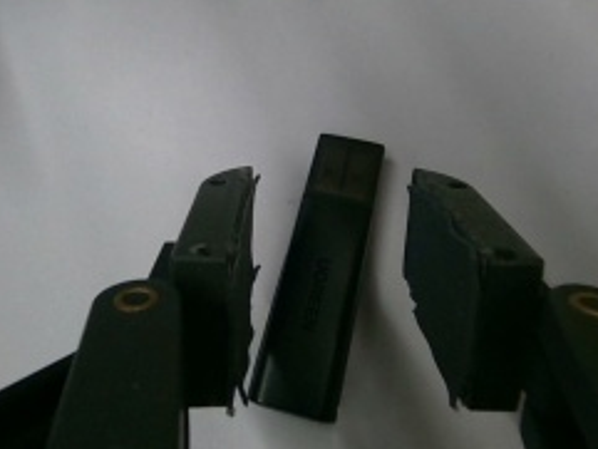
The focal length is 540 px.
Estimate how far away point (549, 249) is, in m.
0.121
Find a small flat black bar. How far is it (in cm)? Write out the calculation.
Position in the image: (328, 271)
Edges: (290, 413), (358, 139)
Span in the image = sqrt((358 - 290)**2 + (413 - 139)**2) = 282 px
Physical span ~ 5.5 cm
Distance = focal length * physical span / span in the image = 540 * 5.5 / 282 = 10.5 cm
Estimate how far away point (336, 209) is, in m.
0.112
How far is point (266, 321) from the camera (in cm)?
9.7
